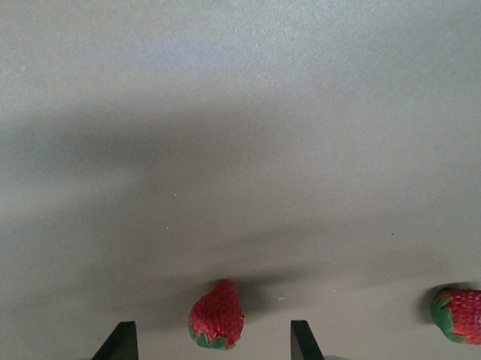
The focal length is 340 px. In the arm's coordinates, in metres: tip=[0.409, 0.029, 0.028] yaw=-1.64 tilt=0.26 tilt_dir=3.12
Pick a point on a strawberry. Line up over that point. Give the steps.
Strawberry: pixel (215, 317)
Going straight down, the gripper lands at: (214, 315)
Error right in the image ~ 0.000 m
Error up in the image ~ -0.001 m
Image right, in the arm's axes = (cos(yaw), sin(yaw)) = (cos(-1.64), sin(-1.64)) = (-0.069, -0.998)
Image up, in the arm's axes = (-sin(yaw), cos(yaw)) = (0.998, -0.069)
Move = error right * image right + error up * image up = 0.000 * (-0.069, -0.998) + (-0.001) * (0.998, -0.069) = (-0.001, 0.000) m
Target = tip + move = (0.409, 0.029) + (-0.001, 0.000) = (0.408, 0.029) m
Distance to move = sqrt((-0.001)**2 + 0.000**2) = 0.001 m
Lined up to begin with (within 0.02 m)? 0.001 < 0.02, so yes
